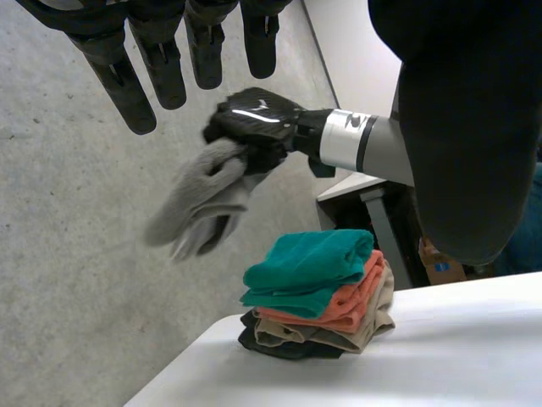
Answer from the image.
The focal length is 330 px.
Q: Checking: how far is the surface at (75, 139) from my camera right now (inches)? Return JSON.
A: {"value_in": 28.5}
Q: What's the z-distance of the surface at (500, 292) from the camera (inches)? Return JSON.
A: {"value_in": 22.1}
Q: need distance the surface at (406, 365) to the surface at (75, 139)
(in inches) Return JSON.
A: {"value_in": 30.3}
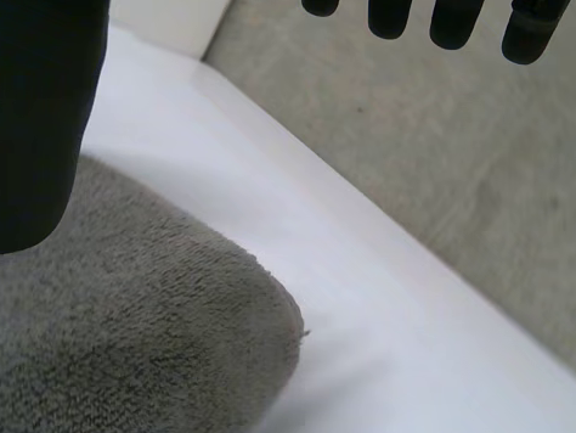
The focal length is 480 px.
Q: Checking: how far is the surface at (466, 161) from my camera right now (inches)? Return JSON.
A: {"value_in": 25.7}
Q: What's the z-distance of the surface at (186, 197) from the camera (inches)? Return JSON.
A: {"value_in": 16.2}
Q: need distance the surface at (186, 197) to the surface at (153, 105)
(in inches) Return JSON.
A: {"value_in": 7.7}
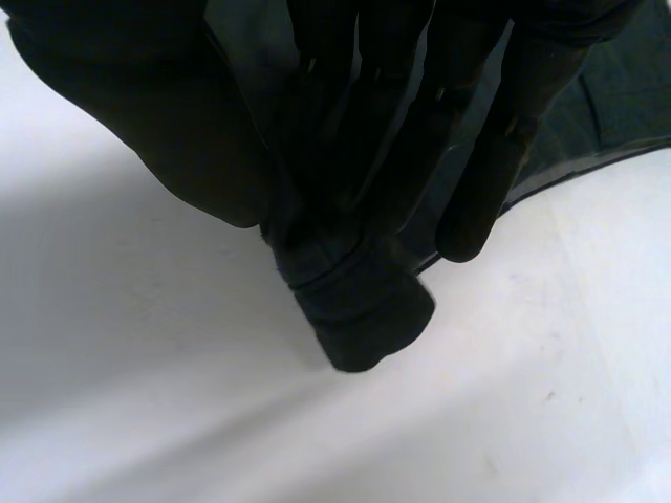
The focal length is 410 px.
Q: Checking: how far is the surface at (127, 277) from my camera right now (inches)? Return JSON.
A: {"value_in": 6.3}
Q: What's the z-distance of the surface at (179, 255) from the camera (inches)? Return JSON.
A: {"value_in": 6.7}
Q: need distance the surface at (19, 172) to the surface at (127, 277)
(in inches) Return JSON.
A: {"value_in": 2.2}
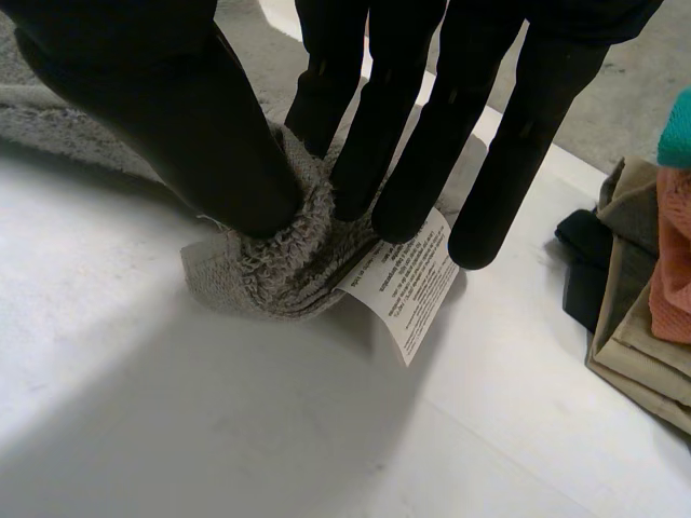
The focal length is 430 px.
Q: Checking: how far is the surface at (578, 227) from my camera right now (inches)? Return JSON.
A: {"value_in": 10.3}
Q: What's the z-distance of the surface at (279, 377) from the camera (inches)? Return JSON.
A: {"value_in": 5.2}
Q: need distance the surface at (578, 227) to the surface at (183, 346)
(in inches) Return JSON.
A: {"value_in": 9.4}
